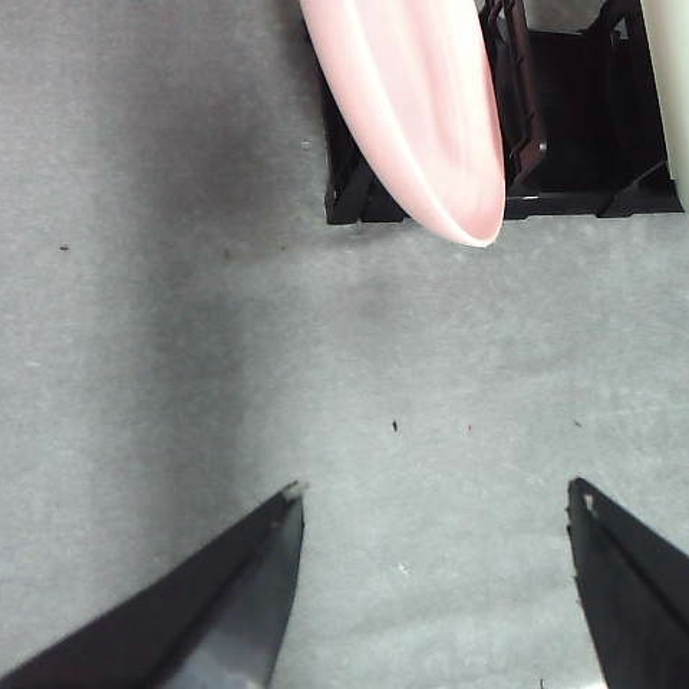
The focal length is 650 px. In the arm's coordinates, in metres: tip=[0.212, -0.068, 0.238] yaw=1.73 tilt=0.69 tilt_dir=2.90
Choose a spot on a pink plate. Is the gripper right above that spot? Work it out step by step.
Pink plate: at (452, 144)
Where the gripper would land: (303, 518)
Offset right in the picture ≈ 0.063 m
Offset up in the picture ≈ 0.193 m
Picture right, in the arm's axes = (cos(yaw), sin(yaw)) = (cos(1.73), sin(1.73)) = (-0.159, 0.987)
Picture up, in the arm's axes = (-sin(yaw), cos(yaw)) = (-0.987, -0.159)
Move = offset right * picture right + offset up * picture up = 0.063 * (-0.159, 0.987) + 0.193 * (-0.987, -0.159) = (-0.201, 0.031) m
Target = tip + move = (0.212, -0.068) + (-0.201, 0.031) = (0.011, -0.037) m
Length of the move = sqrt((-0.201)^2 + 0.031^2) = 0.203 m
Lined up (within 0.02 m)? 0.203 >= 0.02, so no
